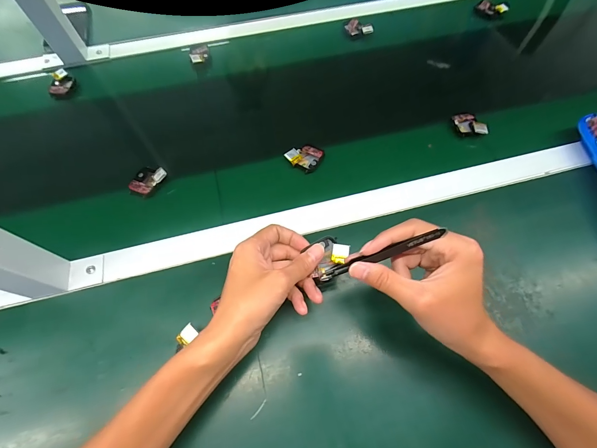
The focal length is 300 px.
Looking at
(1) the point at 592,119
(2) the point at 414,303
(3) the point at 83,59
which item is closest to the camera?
(2) the point at 414,303

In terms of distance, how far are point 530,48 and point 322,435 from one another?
2.51 metres

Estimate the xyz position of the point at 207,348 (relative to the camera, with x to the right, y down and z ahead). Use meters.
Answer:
(-0.073, 0.101, 0.241)

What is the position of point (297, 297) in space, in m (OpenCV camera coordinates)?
(-0.001, 0.073, 0.298)

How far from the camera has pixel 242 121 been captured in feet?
3.94

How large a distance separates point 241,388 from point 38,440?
20.2 centimetres

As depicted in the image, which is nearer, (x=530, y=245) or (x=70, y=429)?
(x=70, y=429)

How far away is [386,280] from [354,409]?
0.15 metres

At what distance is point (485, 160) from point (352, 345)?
1.135ft

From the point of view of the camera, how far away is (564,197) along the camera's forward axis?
0.43 meters

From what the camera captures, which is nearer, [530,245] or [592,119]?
[530,245]

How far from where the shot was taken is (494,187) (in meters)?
0.42

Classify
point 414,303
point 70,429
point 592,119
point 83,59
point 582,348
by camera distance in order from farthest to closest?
point 83,59 > point 592,119 > point 582,348 > point 70,429 > point 414,303

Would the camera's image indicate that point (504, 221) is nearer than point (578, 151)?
Yes

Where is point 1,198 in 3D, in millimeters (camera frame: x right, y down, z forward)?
(-444, -38, 444)

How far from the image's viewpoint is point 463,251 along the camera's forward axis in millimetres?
241

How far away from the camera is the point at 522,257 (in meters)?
0.38

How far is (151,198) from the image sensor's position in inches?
16.76

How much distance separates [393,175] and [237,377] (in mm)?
424

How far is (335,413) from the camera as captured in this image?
0.30 meters

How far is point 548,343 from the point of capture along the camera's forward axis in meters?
0.34

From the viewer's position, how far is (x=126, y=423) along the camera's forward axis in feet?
0.76

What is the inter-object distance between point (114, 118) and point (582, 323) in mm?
845
